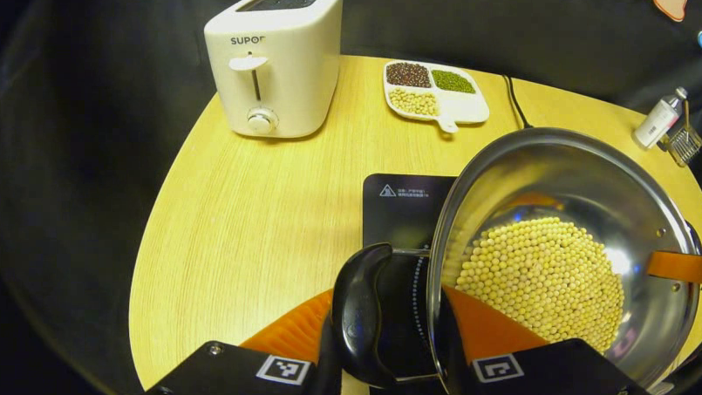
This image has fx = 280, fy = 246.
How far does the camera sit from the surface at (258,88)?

23.8 cm

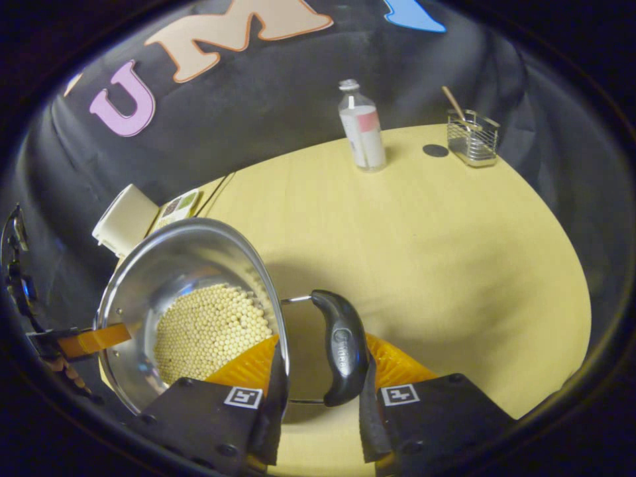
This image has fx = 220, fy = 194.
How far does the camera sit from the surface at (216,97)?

33.1 cm

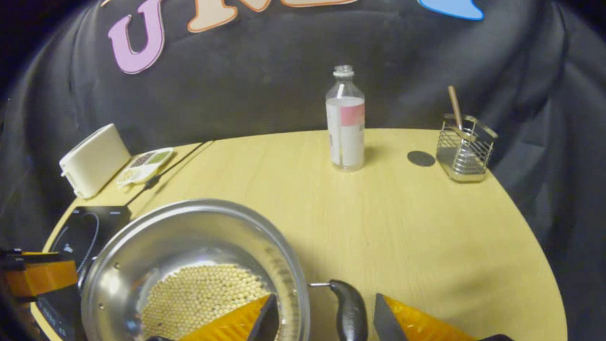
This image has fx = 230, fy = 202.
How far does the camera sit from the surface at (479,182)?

31.1 cm

